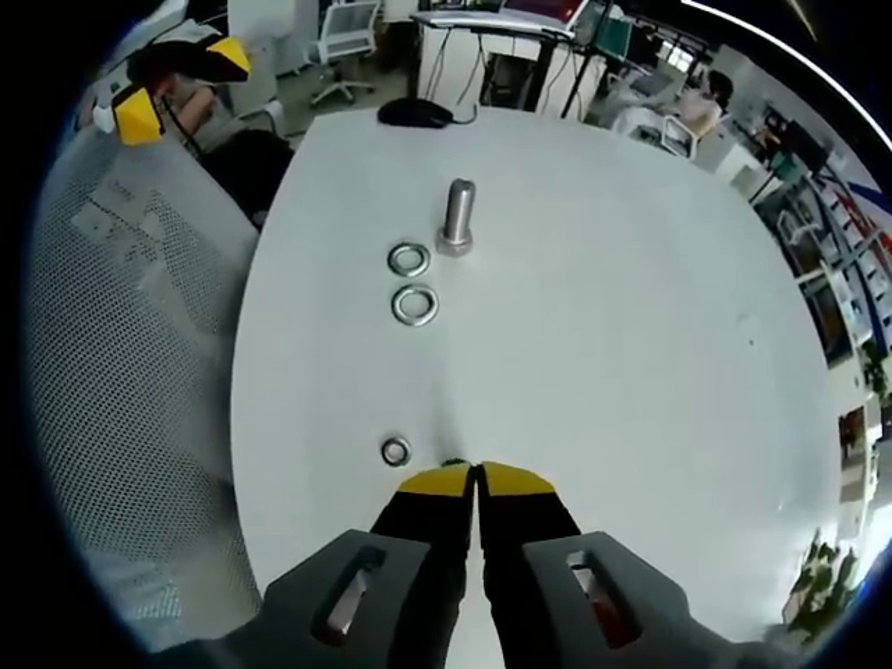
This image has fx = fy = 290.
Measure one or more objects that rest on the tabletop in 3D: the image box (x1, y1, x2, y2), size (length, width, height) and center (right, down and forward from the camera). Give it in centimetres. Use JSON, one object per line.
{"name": "silver metal bolt", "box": [435, 178, 475, 258], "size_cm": [2.9, 2.0, 6.8], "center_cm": [0.8, -8.7, 21.7]}

